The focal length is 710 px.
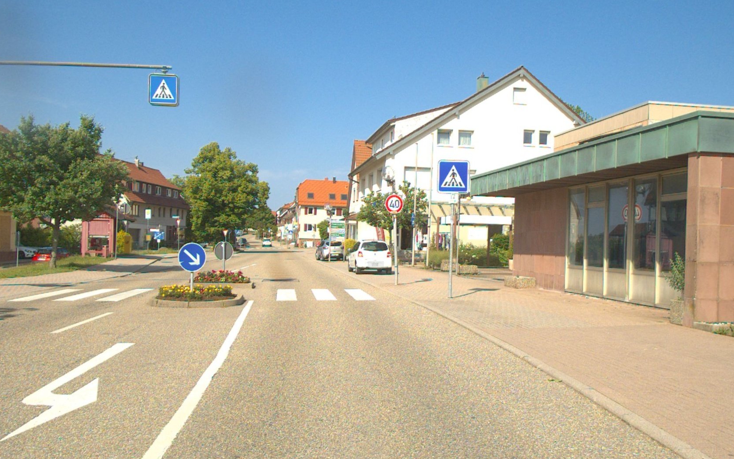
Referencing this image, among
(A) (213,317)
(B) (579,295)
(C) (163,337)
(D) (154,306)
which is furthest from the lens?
(B) (579,295)

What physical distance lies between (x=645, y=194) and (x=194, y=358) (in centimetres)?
1108

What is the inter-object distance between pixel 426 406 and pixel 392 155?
40906 millimetres

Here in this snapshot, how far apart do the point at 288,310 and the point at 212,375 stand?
280 inches

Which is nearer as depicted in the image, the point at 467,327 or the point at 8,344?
the point at 8,344

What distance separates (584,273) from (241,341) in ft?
36.8

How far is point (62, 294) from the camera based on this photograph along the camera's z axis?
19270mm

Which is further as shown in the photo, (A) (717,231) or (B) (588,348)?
(A) (717,231)

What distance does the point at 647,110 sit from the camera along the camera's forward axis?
106 feet

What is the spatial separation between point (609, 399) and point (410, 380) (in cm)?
212

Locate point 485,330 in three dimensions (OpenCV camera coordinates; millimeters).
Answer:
(1965, 1595, 11671)

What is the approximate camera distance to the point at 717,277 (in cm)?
1205

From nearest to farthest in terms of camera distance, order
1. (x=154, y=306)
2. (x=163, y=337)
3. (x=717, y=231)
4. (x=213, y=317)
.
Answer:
(x=163, y=337) < (x=717, y=231) < (x=213, y=317) < (x=154, y=306)

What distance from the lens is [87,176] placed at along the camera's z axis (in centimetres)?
2856

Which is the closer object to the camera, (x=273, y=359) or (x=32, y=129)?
(x=273, y=359)

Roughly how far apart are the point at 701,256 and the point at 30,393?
10.4 m

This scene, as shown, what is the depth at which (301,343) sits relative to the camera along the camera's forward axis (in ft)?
33.8

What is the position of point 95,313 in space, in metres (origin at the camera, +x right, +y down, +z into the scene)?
(-5.48, 1.62, 14.34)

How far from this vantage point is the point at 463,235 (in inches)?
1873

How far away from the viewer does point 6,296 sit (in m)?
18.4

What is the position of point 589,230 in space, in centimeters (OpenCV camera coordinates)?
(595, 2, 1890)

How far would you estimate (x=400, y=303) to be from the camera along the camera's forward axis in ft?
55.1

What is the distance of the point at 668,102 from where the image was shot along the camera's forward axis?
32.1 meters
